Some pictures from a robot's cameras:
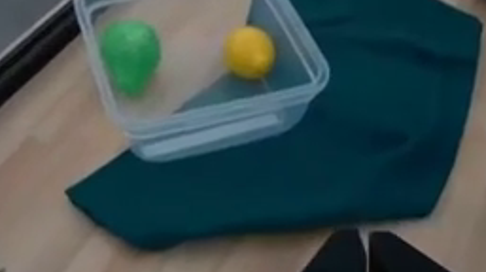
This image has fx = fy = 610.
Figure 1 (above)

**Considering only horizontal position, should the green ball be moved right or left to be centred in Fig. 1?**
Right

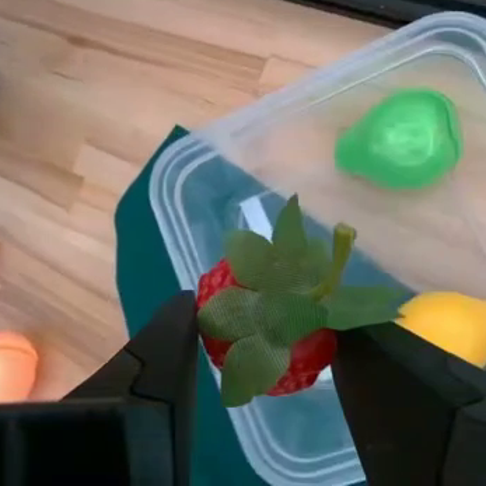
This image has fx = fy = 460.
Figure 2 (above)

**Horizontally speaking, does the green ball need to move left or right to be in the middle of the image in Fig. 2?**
Left

